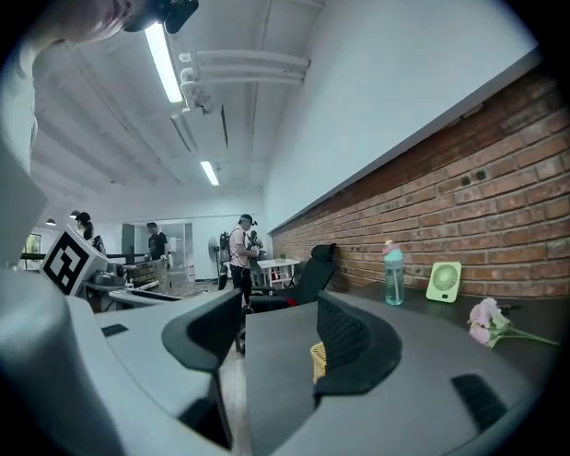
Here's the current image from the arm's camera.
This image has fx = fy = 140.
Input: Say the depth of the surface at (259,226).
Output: About 15.5 feet from the camera.
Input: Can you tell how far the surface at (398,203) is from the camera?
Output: Close to 2.1 feet.
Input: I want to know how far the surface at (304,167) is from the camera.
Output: Looks like 4.8 feet.
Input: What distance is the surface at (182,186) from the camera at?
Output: Estimated at 14.0 feet.
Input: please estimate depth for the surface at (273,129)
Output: It's 7.6 feet away.
